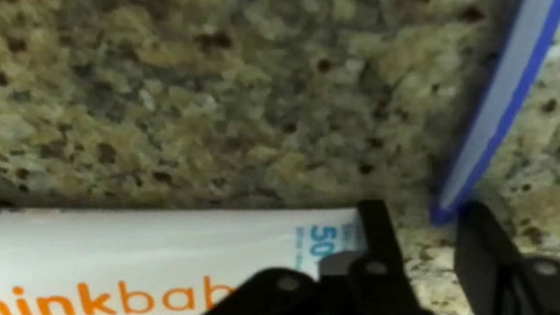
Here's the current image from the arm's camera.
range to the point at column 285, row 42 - 14 centimetres.
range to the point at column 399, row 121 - 15 centimetres.
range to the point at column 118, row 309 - 17 centimetres.
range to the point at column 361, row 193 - 17 centimetres.
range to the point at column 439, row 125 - 15 centimetres.
